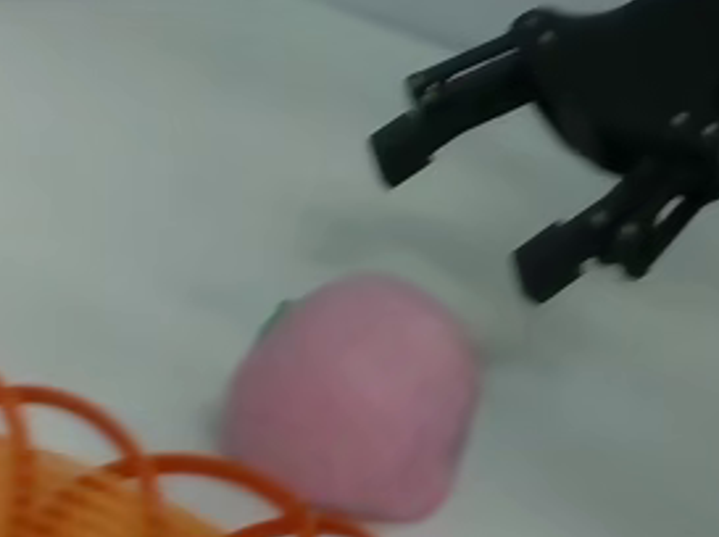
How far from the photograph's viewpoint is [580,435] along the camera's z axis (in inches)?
17.59

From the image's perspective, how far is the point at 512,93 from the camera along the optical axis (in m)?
0.48

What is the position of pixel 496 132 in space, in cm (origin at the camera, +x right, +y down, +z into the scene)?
(6.2, -6.1, 72.5)

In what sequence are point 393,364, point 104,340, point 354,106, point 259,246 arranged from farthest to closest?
point 354,106 > point 259,246 > point 104,340 > point 393,364

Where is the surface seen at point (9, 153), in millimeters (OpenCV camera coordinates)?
(-117, -38, 532)

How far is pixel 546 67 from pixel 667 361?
112 millimetres

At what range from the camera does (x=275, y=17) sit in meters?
0.82

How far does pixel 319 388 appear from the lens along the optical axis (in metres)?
0.35

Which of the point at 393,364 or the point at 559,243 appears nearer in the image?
the point at 393,364

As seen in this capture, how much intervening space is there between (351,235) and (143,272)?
9.9 cm

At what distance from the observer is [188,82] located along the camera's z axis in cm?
67.2

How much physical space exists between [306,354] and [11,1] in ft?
1.34

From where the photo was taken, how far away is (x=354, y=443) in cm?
35.3

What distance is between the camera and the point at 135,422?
0.38 meters

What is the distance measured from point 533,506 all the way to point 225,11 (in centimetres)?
46.3

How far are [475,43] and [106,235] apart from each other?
420 millimetres

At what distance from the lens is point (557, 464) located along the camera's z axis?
42.4 centimetres

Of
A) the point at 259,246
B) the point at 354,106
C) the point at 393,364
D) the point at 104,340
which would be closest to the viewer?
the point at 393,364

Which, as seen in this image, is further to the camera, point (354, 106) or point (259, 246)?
point (354, 106)

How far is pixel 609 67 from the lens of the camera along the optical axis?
0.46 meters

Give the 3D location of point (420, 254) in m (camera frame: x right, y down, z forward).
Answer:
(0.021, -0.005, 0.549)

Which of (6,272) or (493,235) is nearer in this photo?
(6,272)

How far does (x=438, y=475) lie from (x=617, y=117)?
5.26 inches
